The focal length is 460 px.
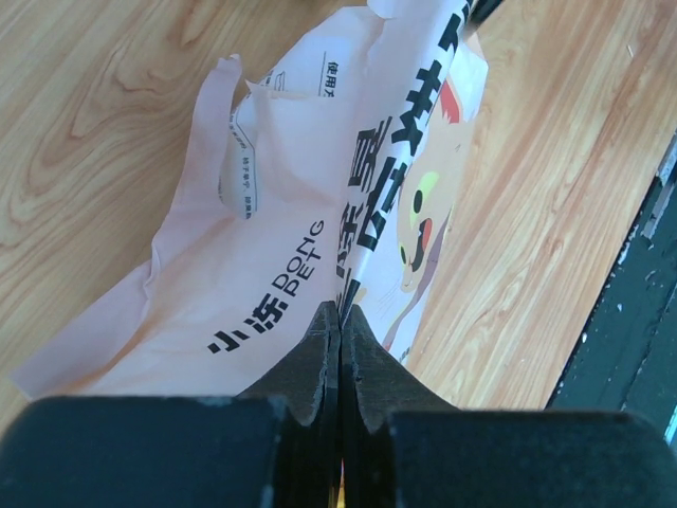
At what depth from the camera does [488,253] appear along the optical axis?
33.9 cm

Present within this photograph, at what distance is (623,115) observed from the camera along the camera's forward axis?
1.249 feet

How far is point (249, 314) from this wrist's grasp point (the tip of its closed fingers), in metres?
0.036

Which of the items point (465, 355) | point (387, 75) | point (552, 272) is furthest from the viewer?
point (552, 272)

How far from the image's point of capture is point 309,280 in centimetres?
16.5

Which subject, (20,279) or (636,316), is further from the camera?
(636,316)

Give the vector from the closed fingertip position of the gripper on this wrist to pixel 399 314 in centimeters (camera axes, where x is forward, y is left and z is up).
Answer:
(4.4, -2.5, -0.7)

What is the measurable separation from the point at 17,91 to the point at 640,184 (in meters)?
0.456

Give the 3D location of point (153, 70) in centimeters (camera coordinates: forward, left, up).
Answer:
(27.2, 10.9, 10.9)

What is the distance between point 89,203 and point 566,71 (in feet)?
1.182

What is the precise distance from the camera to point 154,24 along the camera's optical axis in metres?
0.272

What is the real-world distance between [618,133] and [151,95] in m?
0.362

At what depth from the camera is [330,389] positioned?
0.083 meters

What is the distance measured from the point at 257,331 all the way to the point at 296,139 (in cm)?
7.1

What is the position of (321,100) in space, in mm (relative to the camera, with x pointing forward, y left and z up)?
(163, 6, 55)

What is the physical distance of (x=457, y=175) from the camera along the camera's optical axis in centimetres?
21.2

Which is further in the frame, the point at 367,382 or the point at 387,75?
the point at 387,75

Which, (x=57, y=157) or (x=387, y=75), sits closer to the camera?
(x=387, y=75)

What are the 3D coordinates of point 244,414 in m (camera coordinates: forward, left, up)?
(0.034, 0.007, -0.012)

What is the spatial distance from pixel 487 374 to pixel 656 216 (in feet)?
0.691

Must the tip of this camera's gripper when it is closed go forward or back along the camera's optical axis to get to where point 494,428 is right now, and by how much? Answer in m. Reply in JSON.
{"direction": "back", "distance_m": 0.116}

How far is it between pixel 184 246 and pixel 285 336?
0.065 metres

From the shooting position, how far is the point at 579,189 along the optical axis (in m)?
0.366

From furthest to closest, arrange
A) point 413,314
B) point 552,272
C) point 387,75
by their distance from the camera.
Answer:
point 552,272
point 413,314
point 387,75

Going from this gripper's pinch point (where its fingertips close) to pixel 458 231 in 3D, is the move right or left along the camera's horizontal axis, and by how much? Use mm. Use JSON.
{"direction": "right", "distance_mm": 87}

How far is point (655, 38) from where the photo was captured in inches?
15.48

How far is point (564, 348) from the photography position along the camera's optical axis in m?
0.358
